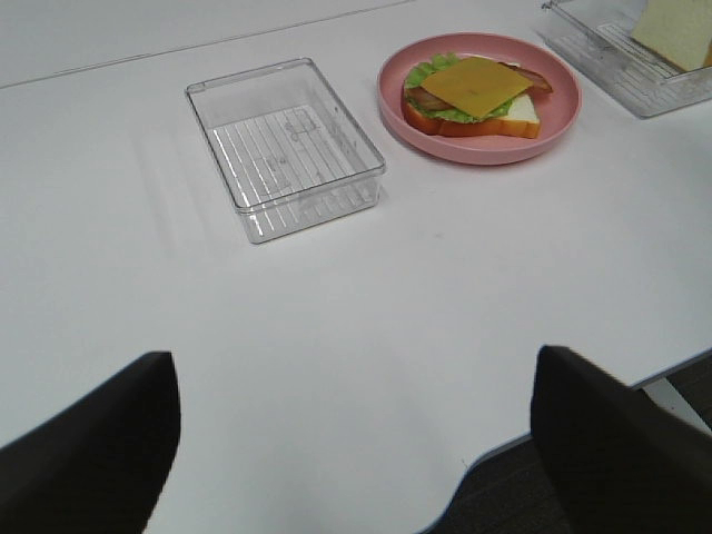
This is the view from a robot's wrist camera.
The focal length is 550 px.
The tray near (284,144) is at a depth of 56.0 cm.
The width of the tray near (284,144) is 13.7 cm.
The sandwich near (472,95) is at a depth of 55.7 cm.
